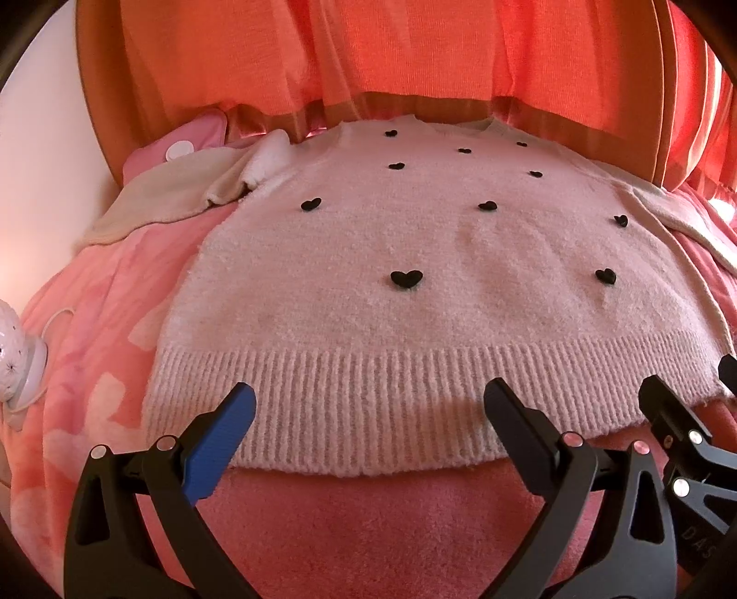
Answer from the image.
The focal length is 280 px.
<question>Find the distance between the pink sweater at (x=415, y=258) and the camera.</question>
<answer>approximately 179 millimetres</answer>
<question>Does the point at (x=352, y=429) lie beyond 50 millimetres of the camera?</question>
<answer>yep</answer>
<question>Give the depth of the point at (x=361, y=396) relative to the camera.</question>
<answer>approximately 119 millimetres</answer>
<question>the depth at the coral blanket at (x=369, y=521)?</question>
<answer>approximately 85 millimetres</answer>
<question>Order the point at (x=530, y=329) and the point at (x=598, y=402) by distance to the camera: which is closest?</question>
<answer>the point at (x=598, y=402)</answer>
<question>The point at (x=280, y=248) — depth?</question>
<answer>approximately 199 millimetres</answer>
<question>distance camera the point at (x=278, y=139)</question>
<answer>approximately 362 millimetres</answer>
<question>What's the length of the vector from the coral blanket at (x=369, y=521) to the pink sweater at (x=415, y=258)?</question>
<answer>approximately 149 millimetres</answer>
